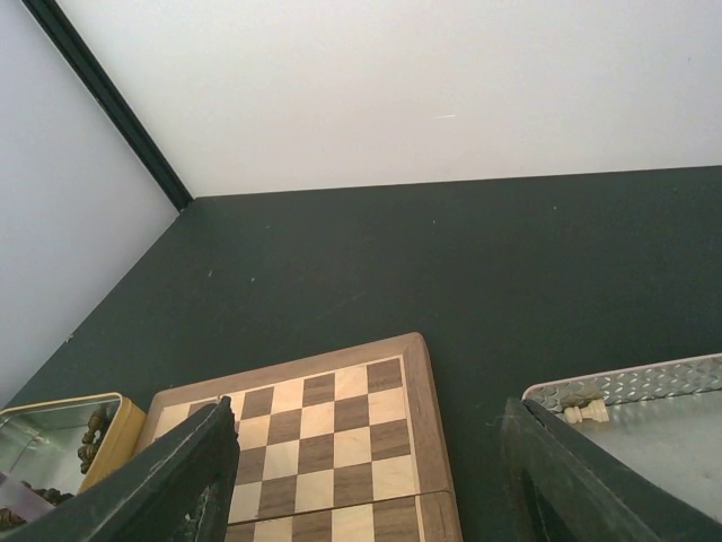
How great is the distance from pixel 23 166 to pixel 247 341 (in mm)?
467

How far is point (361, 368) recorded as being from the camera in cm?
39.8

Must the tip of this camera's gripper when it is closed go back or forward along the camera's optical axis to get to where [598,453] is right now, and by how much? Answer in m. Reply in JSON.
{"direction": "back", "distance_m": 0.029}

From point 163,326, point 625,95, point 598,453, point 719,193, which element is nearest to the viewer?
point 598,453

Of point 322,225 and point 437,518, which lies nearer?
point 437,518

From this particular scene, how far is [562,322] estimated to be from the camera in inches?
15.34

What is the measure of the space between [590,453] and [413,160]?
1.966ft

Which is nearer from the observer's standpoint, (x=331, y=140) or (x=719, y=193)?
(x=719, y=193)

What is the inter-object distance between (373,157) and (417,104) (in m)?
0.112

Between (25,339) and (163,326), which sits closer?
(163,326)

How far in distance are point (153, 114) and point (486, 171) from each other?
0.567m

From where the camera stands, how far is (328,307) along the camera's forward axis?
504 millimetres

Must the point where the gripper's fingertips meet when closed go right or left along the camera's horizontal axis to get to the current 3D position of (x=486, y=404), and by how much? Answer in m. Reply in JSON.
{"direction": "right", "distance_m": 0.104}

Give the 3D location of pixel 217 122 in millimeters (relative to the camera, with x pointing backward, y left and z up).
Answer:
(-719, 228, 245)

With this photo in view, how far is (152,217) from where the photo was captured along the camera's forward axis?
2.784 feet

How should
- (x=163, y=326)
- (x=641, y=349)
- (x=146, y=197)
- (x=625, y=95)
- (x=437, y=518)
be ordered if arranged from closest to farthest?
(x=437, y=518), (x=641, y=349), (x=625, y=95), (x=163, y=326), (x=146, y=197)

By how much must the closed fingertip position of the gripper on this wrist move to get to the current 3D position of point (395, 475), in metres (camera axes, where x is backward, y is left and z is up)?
(-0.223, -0.025, -0.114)

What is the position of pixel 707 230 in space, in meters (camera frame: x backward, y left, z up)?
(-0.407, -0.327, 0.039)

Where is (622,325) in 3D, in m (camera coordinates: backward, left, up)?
(-0.368, -0.224, -0.045)

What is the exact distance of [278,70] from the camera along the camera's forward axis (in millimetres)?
607

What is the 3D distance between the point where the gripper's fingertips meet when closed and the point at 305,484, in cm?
27.6

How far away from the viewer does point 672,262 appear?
395mm

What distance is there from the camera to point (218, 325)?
54.7 centimetres

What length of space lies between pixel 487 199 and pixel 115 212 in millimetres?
638

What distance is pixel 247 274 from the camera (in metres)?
0.604

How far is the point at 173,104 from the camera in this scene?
723 mm

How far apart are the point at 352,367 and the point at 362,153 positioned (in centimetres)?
36.7
